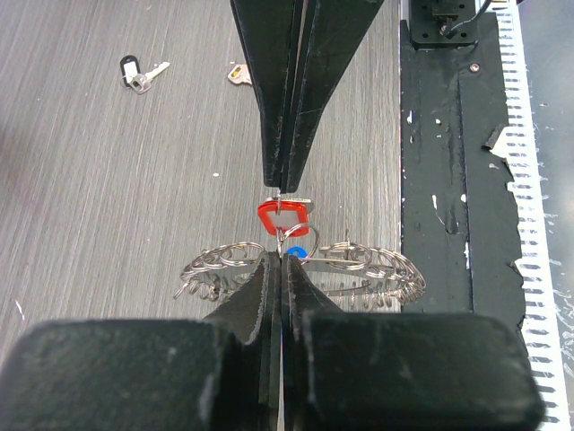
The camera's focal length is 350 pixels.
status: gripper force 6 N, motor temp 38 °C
How far back from the lens is point 88,345, in m? Tell me briefly.

About 0.032 m from the camera.

Estimate the distance from the camera to the yellow key near 239,74. (in m) Answer in a sentence.

I'd say 0.402 m.

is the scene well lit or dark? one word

lit

How far does the yellow key near 239,74 sit from the black key near 134,74, in m? Answer in a sentence.

It's about 0.129 m.

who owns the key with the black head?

can't tell who owns it from a photo.

Depth to the black key near 134,74, please. (in m) Tell me briefly.

Roughly 0.419 m.

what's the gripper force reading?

6 N

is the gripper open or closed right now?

pretty much closed

